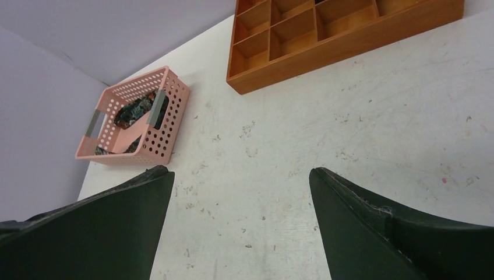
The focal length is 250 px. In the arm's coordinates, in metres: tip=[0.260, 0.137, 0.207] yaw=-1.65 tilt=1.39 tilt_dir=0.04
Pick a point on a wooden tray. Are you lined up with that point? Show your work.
Wooden tray: pixel (295, 35)
Spot straight below the gripper: (341, 222)
Offset right in the image: about -0.021 m
Offset up in the image: about 0.329 m
Image right, in the arm's axes = (cos(yaw), sin(yaw)) = (cos(-1.65), sin(-1.65)) = (-0.079, -0.997)
Image up, in the arm's axes = (-sin(yaw), cos(yaw)) = (0.997, -0.079)
Move = offset right * image right + offset up * image up = -0.021 * (-0.079, -0.997) + 0.329 * (0.997, -0.079) = (0.330, -0.005) m
New position = tip + move = (0.260, 0.137) + (0.330, -0.005) = (0.590, 0.132) m
Length of the move = sqrt(0.330^2 + (-0.005)^2) = 0.330 m
Lined up (within 0.02 m)? 0.330 >= 0.02, so no
